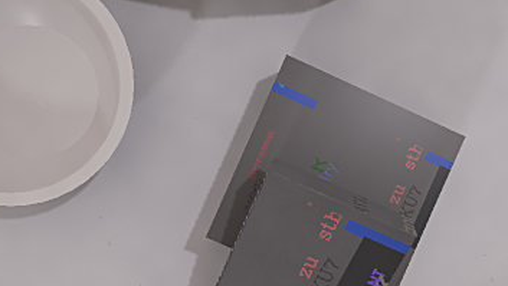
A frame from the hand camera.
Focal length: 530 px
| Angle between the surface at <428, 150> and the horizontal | 0° |
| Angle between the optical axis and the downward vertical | 4° |
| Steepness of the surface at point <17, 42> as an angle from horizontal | 0° |
